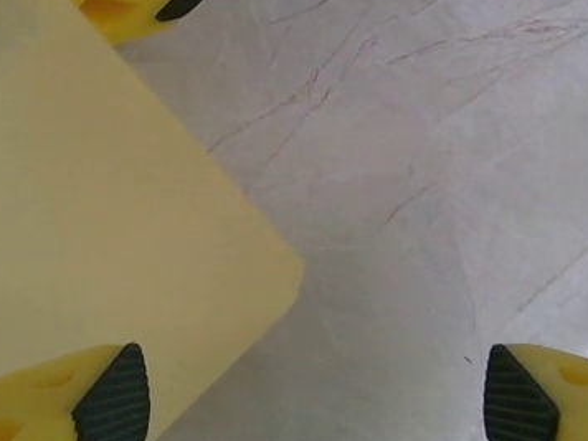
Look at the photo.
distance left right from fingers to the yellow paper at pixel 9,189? Left: 6.0 centimeters
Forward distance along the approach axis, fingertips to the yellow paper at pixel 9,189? 4.3 centimeters
